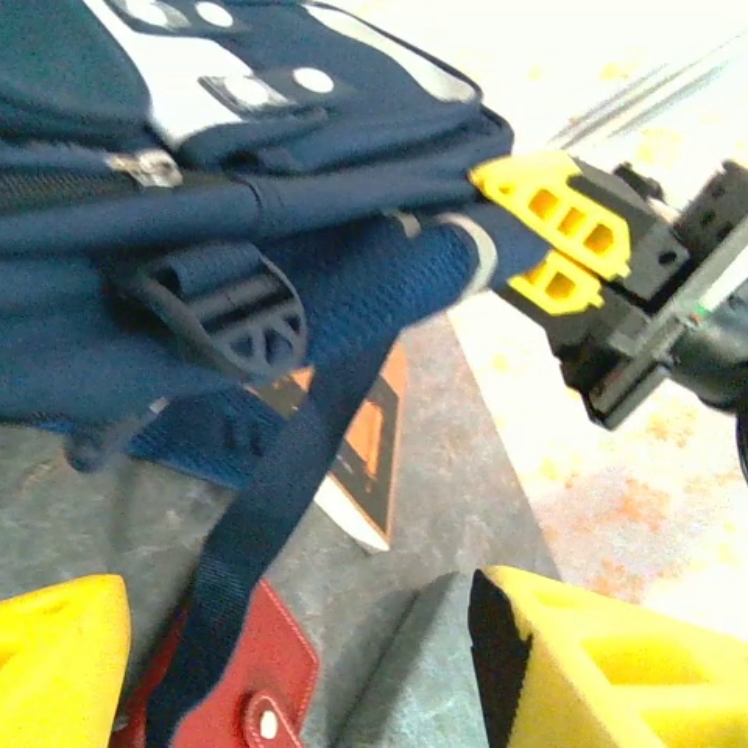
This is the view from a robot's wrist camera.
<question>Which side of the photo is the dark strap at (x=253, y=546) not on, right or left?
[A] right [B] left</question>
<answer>[A] right</answer>
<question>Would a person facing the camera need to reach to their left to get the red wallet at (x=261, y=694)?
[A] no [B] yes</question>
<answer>[A] no</answer>
